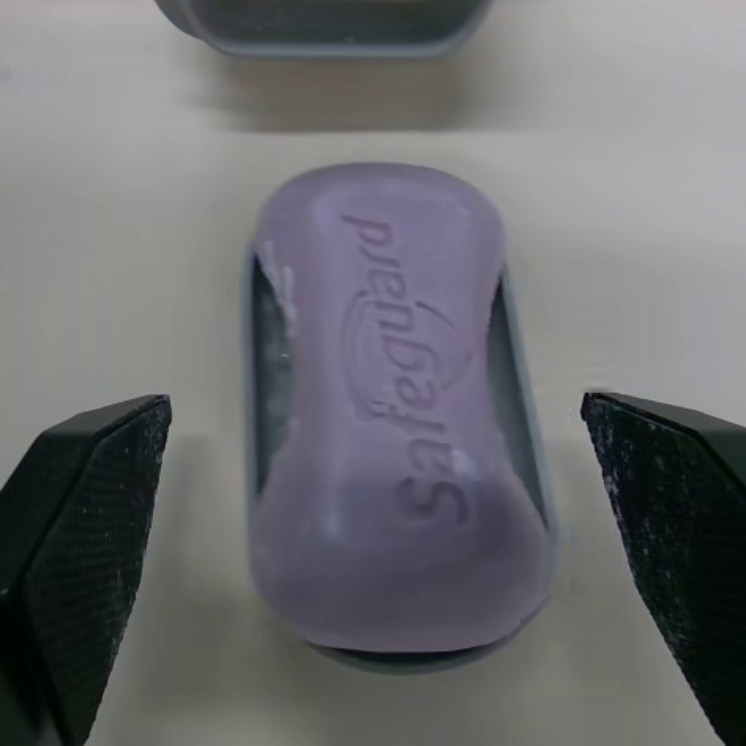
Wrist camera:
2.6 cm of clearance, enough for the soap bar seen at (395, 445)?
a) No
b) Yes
a)
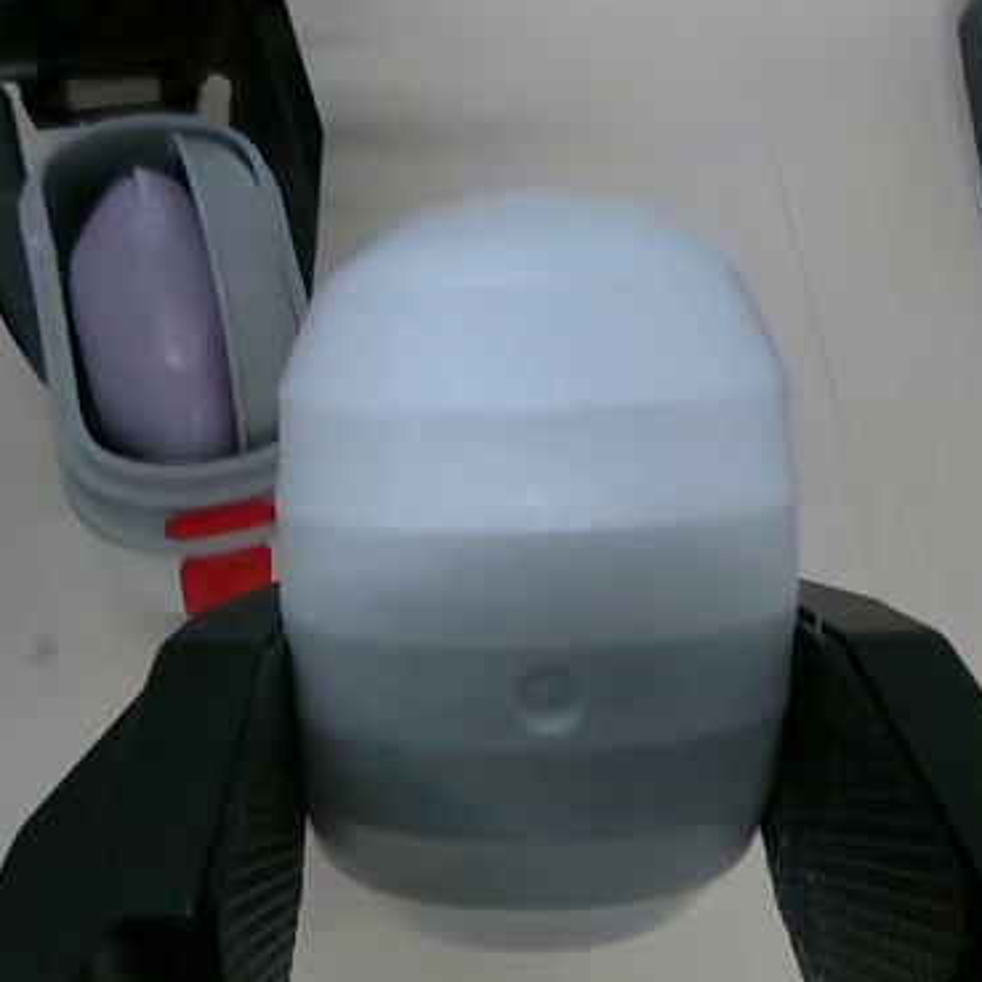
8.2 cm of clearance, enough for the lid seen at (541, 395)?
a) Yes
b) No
a)
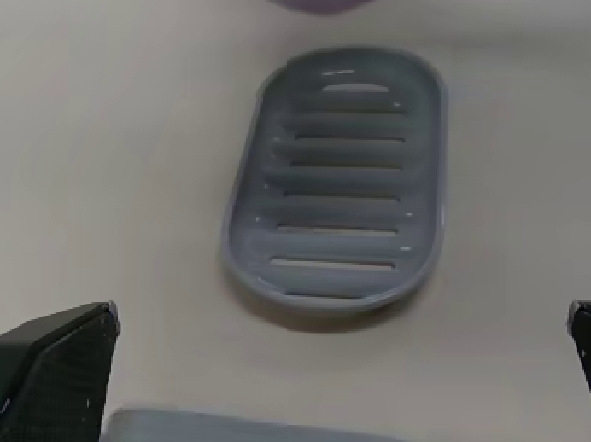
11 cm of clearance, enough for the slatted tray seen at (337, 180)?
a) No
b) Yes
b)
